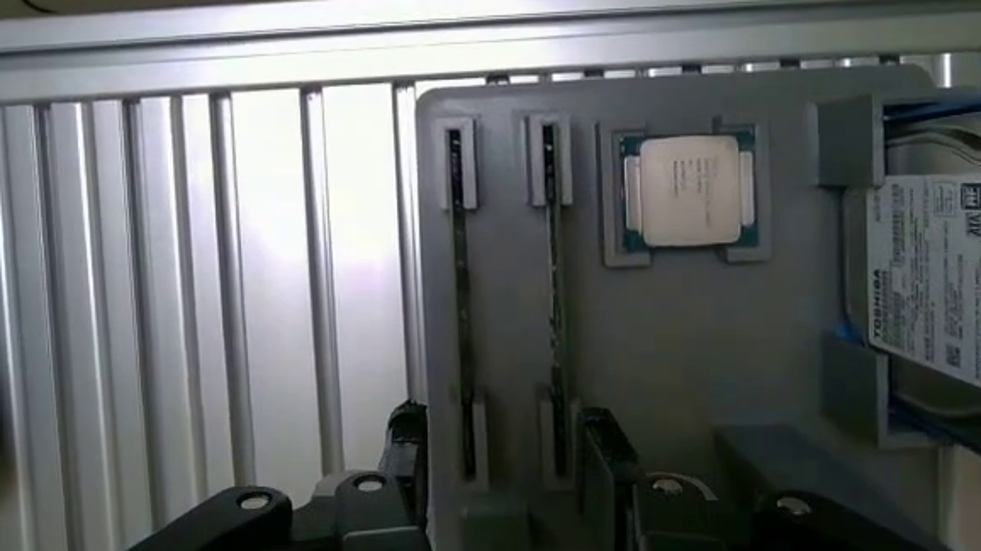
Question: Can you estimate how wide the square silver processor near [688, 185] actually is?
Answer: Just about 4.9 centimetres.

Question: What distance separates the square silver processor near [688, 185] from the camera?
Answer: Looks like 25.5 centimetres.

